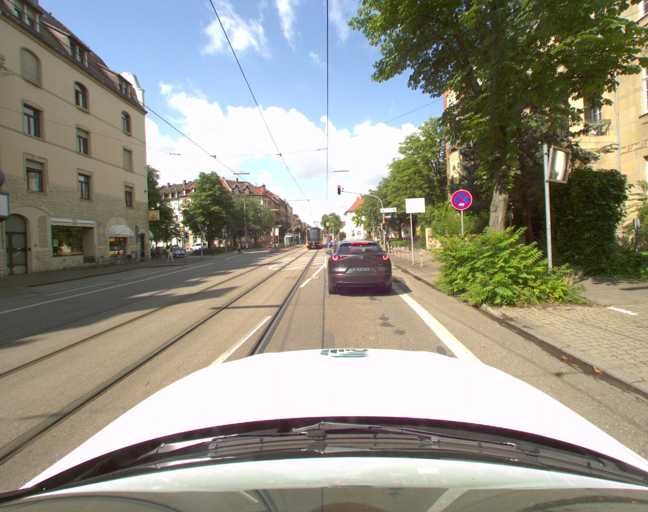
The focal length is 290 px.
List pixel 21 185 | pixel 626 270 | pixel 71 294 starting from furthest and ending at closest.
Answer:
pixel 21 185
pixel 71 294
pixel 626 270

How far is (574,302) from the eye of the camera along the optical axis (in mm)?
5707

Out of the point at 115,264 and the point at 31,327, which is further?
the point at 115,264

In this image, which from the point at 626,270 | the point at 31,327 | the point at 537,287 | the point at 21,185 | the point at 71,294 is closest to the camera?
the point at 537,287

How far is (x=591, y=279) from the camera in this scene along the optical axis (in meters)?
7.91

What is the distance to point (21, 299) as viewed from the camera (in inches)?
468

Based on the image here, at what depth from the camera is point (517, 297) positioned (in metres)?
6.11

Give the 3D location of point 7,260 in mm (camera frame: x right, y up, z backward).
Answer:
(-17787, -180, -17711)

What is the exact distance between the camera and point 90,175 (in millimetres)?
23850

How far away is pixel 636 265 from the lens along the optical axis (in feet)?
26.0

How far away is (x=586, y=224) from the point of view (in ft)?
26.4

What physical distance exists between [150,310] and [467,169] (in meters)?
12.2

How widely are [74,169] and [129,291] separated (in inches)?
693

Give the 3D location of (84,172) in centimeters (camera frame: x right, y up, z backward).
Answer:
(-1823, 639, -2323)

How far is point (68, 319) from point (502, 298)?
942cm

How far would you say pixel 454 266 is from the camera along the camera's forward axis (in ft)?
26.3

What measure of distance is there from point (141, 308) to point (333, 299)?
4784 mm

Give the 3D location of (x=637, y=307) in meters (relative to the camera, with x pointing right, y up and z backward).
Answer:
(5.70, -0.92, -5.08)

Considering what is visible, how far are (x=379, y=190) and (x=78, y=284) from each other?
37440 millimetres

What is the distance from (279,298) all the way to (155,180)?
4742 centimetres

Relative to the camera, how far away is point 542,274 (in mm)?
6542
